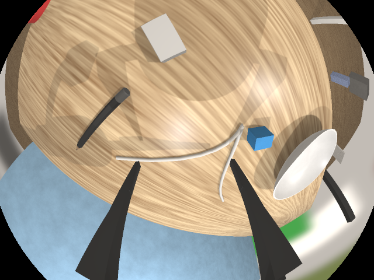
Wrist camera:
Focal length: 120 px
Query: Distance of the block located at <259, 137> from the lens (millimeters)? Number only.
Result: 121
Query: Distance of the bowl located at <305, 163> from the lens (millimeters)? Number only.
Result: 187
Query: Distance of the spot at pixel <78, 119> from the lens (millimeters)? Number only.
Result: 125
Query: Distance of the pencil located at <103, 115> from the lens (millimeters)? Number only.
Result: 116
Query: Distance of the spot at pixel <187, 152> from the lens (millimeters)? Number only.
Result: 159
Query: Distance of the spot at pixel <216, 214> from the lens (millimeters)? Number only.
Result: 283
